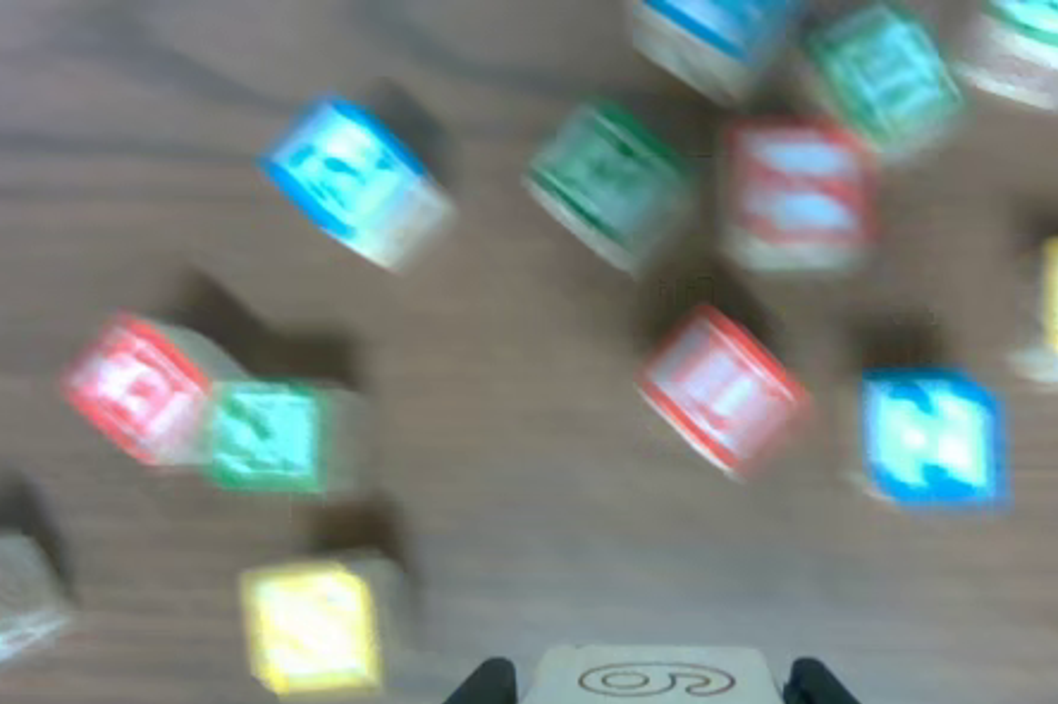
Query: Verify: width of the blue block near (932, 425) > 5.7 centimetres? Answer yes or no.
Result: no
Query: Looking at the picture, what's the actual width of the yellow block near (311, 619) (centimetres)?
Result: 3.5 centimetres
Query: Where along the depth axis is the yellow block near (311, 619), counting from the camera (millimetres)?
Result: 207 millimetres
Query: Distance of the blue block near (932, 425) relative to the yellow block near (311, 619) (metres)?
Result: 0.172 metres
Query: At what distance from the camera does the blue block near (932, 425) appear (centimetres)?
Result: 20.2 centimetres
